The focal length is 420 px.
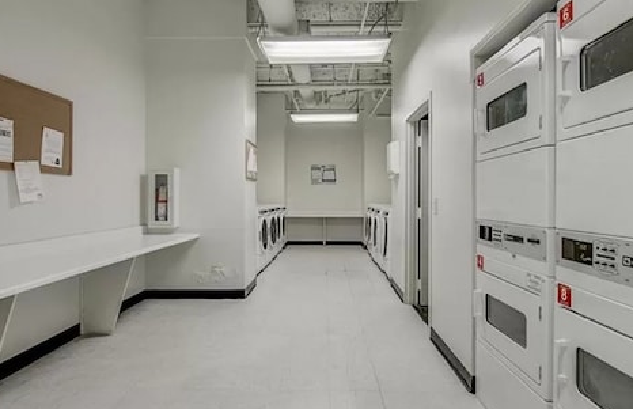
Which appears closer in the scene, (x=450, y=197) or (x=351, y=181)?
(x=450, y=197)

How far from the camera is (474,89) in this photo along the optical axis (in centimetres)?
245

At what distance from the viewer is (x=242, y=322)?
13.3 ft

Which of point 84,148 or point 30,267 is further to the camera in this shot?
point 84,148

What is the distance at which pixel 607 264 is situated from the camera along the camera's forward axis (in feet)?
4.26

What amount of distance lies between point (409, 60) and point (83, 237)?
140 inches

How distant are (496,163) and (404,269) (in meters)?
2.78

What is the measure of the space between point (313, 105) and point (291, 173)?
1707mm

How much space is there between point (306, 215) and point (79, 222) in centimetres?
670

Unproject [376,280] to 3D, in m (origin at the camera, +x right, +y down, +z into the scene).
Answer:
(0.88, 1.10, 5.98)

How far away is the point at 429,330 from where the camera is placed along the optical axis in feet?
11.7

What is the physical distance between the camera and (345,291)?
5.33 meters

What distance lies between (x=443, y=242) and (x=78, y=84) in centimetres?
324

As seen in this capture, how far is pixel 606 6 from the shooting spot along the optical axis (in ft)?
4.27

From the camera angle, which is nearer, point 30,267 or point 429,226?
point 30,267

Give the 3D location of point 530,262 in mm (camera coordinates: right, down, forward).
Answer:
(935, 255, 1784)

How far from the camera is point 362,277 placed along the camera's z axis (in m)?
6.21

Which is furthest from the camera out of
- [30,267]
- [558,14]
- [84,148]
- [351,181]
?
[351,181]

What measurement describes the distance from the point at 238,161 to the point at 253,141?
777mm

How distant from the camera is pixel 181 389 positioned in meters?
2.61

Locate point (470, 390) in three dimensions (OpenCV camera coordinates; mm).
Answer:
(936, 1128, 2470)

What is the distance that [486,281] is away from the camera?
7.37ft

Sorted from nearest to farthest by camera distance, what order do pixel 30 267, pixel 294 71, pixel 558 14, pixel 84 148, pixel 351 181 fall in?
pixel 558 14 < pixel 30 267 < pixel 84 148 < pixel 294 71 < pixel 351 181
